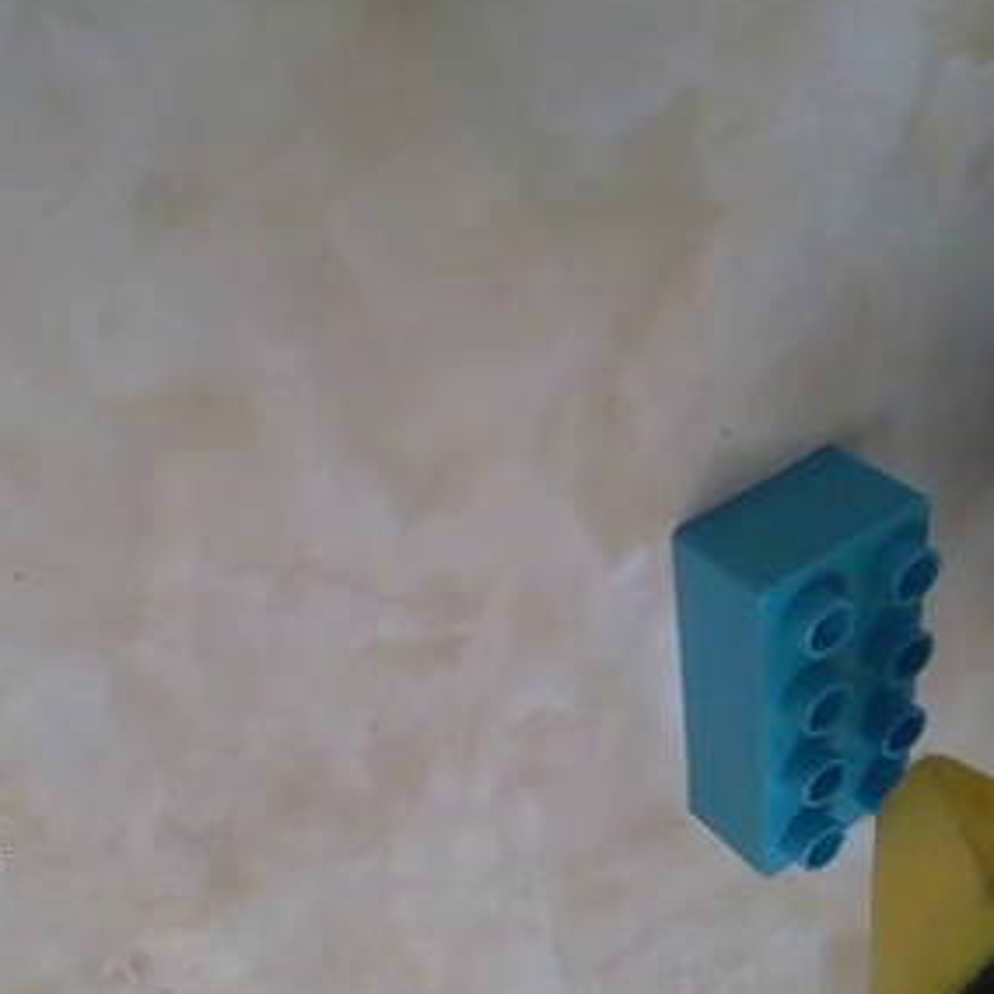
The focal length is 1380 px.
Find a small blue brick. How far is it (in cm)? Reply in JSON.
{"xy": [799, 582], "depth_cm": 19.1}
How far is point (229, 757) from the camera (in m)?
0.183
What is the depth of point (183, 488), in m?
0.158
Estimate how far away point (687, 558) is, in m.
0.200
